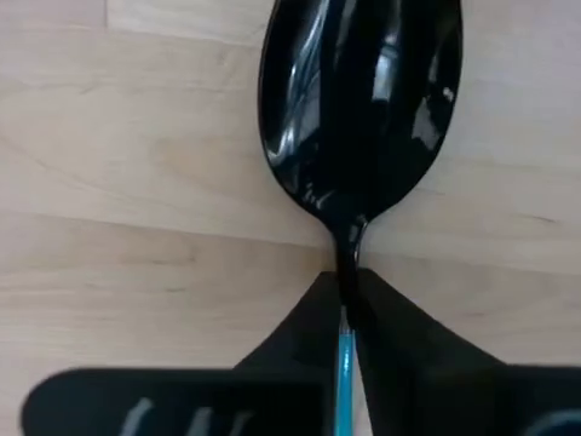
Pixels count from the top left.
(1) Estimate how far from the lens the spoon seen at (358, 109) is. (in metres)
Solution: around 0.083 m
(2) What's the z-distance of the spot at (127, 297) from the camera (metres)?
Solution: around 0.103 m
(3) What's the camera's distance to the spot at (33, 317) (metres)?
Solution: around 0.106 m
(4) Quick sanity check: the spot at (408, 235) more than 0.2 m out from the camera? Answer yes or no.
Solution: no
